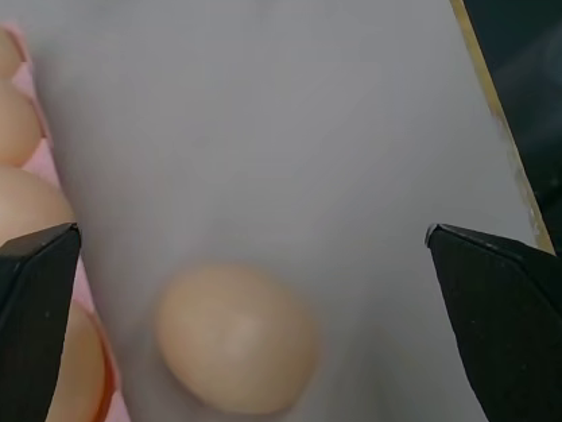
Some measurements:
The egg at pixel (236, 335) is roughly 4.3 centimetres across.
